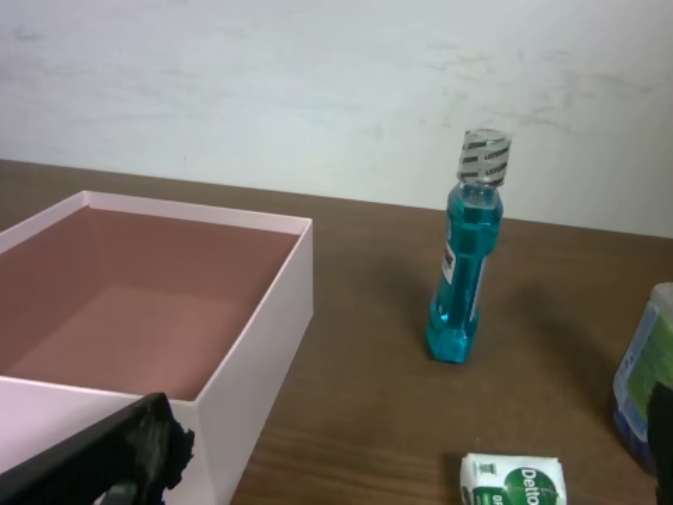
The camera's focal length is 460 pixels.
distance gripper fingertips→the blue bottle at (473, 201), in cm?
22.2
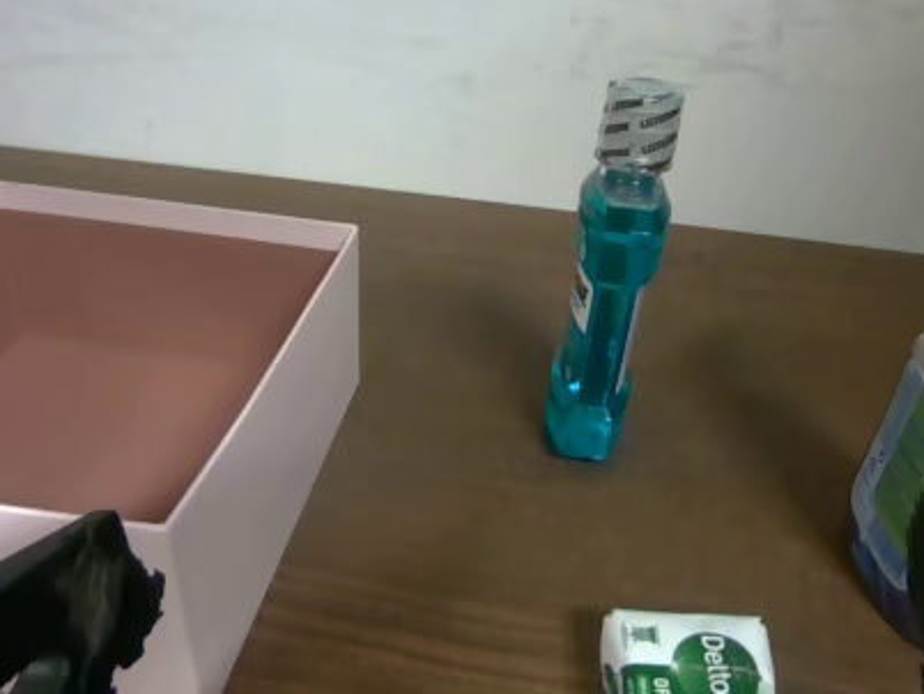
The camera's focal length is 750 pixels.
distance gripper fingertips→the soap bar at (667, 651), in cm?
17.9
